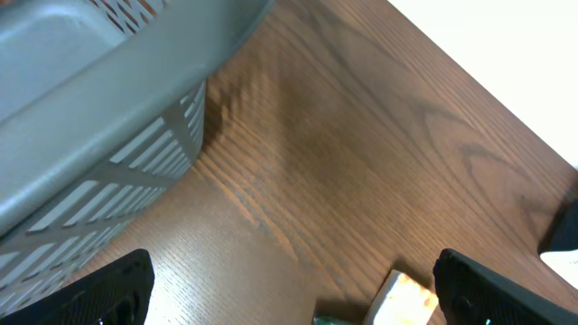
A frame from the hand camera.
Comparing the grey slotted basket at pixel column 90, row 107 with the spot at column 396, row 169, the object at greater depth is the spot at column 396, row 169.
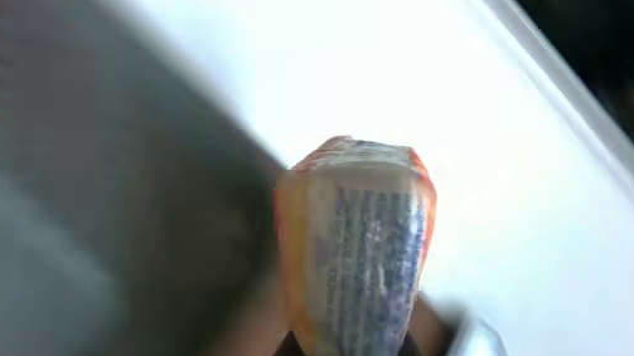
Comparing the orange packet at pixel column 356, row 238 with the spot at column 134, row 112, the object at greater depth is the spot at column 134, row 112.
